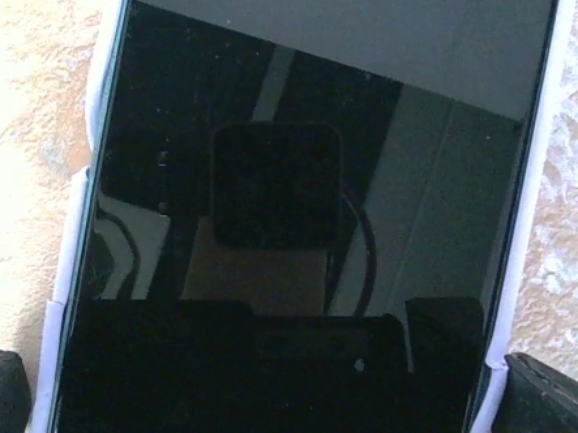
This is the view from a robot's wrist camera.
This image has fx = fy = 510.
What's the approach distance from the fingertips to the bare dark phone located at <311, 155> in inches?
0.5

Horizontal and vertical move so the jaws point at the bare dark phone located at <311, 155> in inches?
0.4 to the right and 1.6 up

